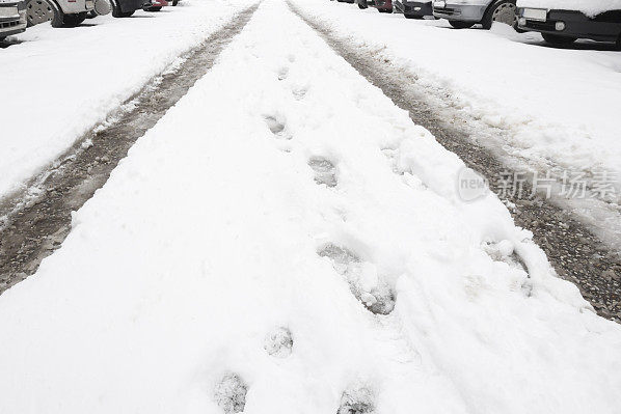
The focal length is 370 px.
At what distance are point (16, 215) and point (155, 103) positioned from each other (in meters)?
1.99

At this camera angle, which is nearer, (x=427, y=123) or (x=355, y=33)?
(x=427, y=123)

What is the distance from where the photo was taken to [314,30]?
8.72 m

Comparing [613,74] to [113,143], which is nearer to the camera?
[113,143]

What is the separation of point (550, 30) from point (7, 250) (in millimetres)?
7141

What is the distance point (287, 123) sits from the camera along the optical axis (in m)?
3.01

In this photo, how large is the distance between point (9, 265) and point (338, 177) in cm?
178

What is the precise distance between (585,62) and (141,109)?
18.6ft

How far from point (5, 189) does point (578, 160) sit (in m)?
3.69

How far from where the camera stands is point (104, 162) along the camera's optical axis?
248 centimetres

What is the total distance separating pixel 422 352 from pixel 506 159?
2.00 metres

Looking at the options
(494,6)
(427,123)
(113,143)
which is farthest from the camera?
(494,6)

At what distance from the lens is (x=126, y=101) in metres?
3.56

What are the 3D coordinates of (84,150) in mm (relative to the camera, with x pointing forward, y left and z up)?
(2612, 1701, 421)

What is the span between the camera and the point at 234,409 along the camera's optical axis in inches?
45.8

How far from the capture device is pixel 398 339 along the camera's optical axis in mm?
1401

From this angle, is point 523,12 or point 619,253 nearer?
point 619,253

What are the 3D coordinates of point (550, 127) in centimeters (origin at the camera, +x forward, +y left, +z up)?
(311, -187, 64)

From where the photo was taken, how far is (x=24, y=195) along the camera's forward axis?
2.07 m

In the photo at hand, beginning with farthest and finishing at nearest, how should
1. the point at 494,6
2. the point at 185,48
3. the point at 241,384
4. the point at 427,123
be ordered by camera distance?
1. the point at 494,6
2. the point at 185,48
3. the point at 427,123
4. the point at 241,384

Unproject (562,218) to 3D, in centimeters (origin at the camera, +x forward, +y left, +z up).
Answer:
(223, -138, -5)

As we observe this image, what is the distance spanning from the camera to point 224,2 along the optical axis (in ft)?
60.5

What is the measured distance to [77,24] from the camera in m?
7.20
